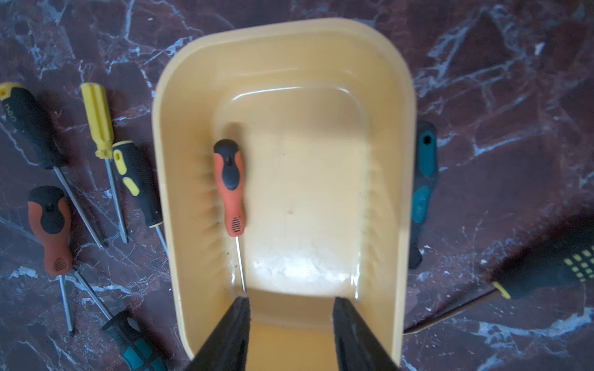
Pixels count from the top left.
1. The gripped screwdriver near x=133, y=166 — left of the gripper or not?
yes
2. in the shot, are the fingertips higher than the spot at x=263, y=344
yes
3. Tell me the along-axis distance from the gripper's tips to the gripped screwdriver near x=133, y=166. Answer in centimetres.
12.5 cm
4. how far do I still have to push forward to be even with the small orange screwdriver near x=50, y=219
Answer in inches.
4.9 in
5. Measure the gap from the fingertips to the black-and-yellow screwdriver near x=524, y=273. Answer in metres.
0.200 m
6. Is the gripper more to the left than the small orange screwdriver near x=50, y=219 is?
no
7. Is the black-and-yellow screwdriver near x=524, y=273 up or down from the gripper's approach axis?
down
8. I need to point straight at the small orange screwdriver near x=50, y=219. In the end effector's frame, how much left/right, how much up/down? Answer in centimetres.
left: 26.4 cm, then down: 4.4 cm
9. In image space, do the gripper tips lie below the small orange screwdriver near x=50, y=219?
yes
